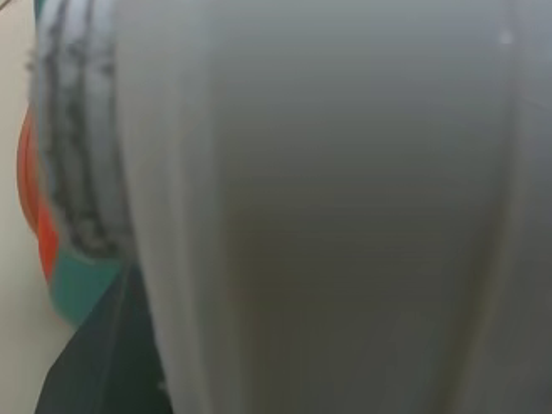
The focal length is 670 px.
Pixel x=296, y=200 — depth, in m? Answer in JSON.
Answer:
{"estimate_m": 0.056}
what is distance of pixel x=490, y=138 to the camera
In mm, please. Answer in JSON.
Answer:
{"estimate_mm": 55}
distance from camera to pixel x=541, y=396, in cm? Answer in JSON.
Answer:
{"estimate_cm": 6.6}
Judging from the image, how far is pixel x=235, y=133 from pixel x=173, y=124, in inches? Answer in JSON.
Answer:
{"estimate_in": 0.2}
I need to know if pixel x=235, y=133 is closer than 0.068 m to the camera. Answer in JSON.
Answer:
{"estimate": true}
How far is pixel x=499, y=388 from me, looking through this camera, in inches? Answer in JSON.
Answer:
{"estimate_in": 2.6}
